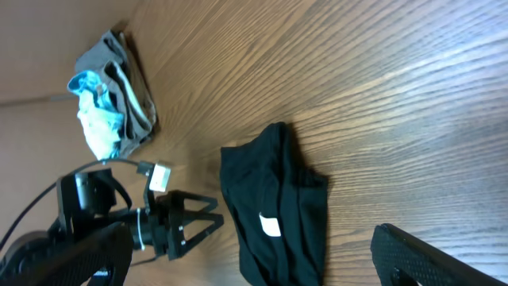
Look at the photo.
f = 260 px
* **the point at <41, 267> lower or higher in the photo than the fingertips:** lower
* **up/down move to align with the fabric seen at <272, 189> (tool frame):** down: 11.7 cm
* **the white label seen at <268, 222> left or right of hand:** right
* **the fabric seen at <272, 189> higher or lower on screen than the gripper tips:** higher
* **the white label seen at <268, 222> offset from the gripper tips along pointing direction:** 19.2 cm
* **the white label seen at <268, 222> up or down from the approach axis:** down
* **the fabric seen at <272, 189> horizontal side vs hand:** right
